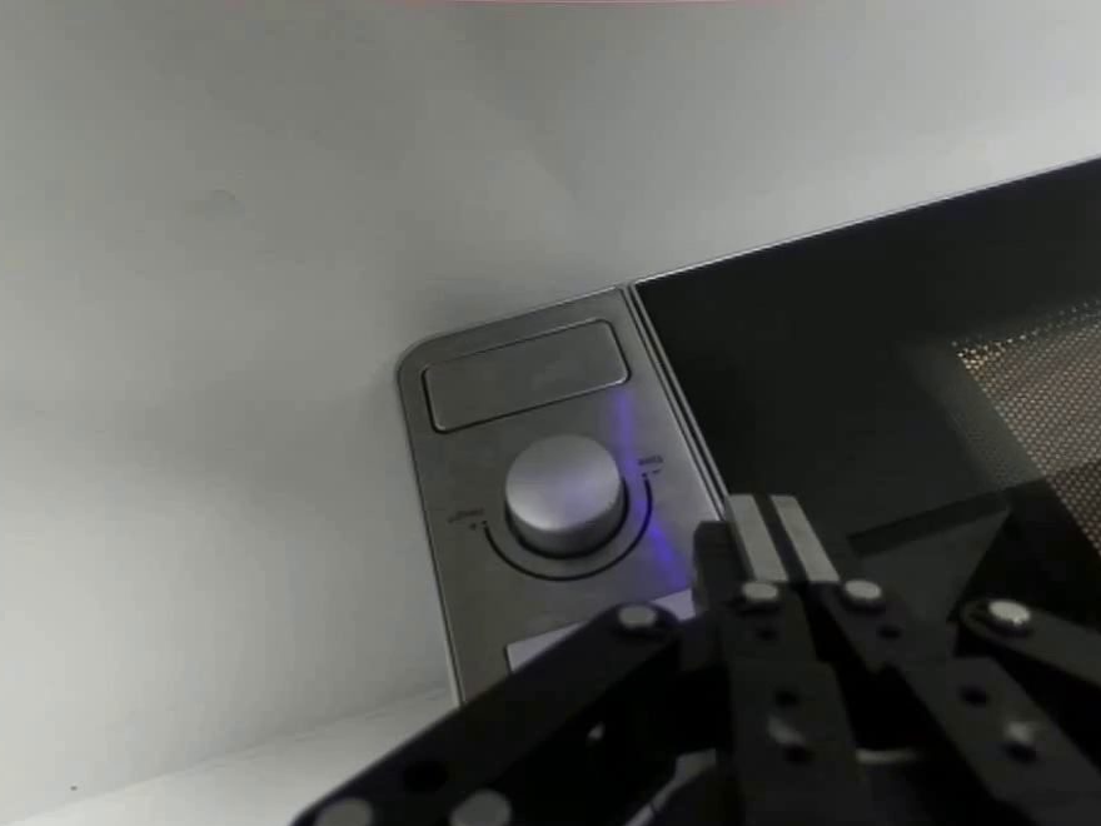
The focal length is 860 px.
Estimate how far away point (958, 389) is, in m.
0.240
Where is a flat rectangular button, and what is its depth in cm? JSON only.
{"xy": [527, 377], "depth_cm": 25.4}
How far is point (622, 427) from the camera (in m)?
0.239
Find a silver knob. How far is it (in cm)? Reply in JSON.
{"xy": [564, 492], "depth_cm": 21.6}
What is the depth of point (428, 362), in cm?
26.2
